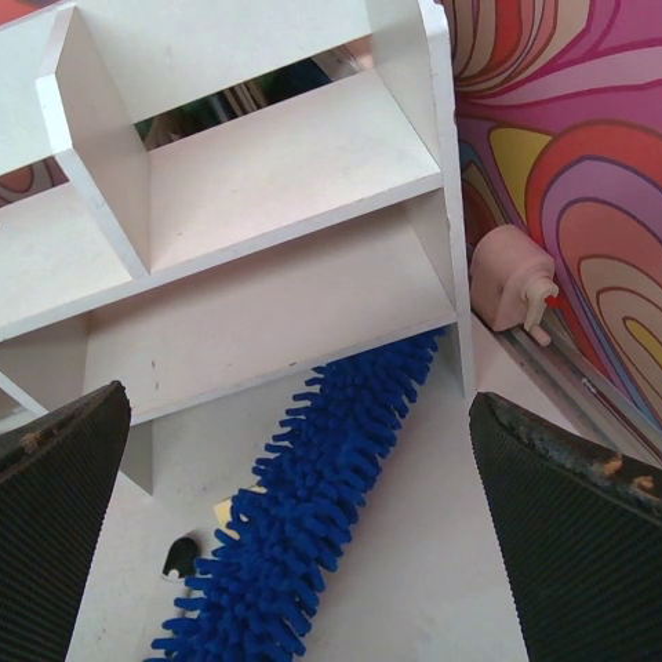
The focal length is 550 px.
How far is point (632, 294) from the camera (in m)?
0.413
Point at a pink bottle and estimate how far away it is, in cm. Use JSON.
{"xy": [513, 272], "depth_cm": 48.7}
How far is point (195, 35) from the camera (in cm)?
35.6
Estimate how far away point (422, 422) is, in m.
0.493
